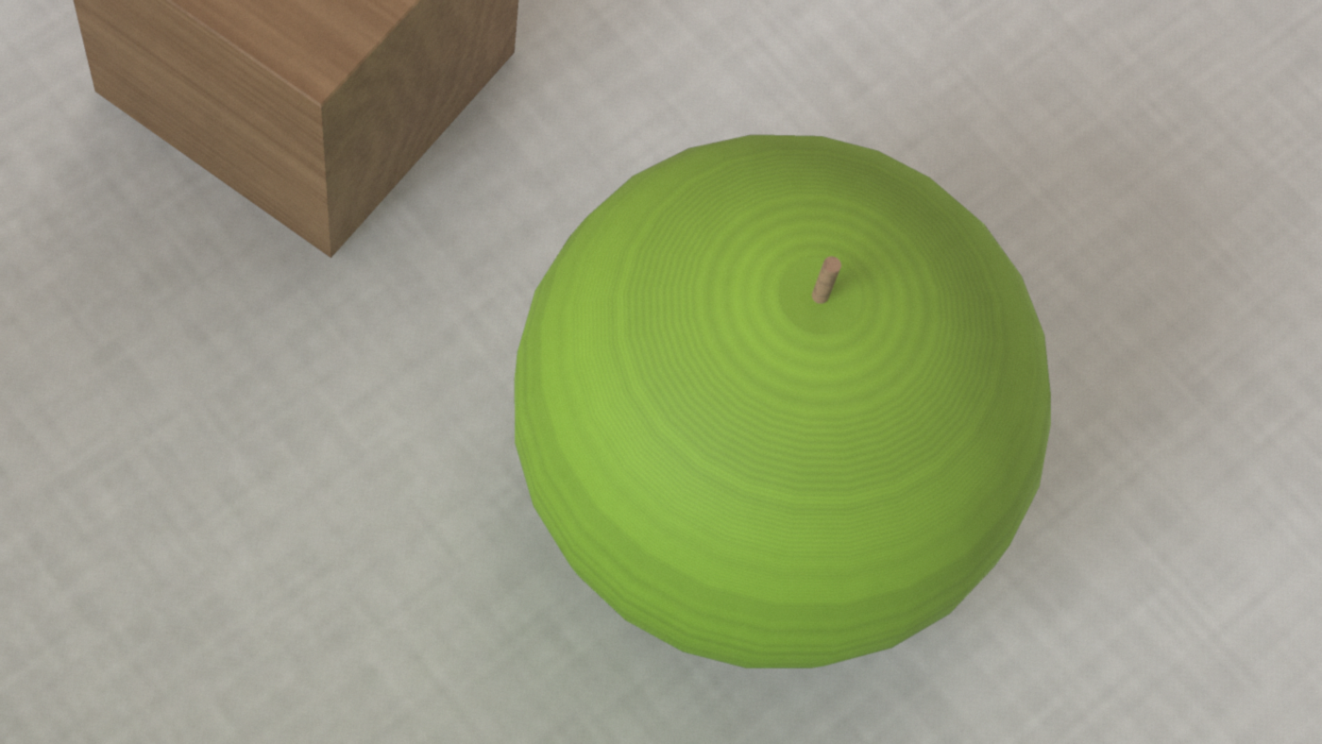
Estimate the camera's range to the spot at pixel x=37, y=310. It's roughly 40.6 centimeters from the lens.
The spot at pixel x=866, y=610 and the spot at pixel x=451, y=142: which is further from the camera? My answer is the spot at pixel x=451, y=142.
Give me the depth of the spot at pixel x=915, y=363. Approximately 33.5 centimeters.
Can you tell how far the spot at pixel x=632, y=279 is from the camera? 34.2 centimeters from the camera.
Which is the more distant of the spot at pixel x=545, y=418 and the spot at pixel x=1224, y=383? My answer is the spot at pixel x=1224, y=383.
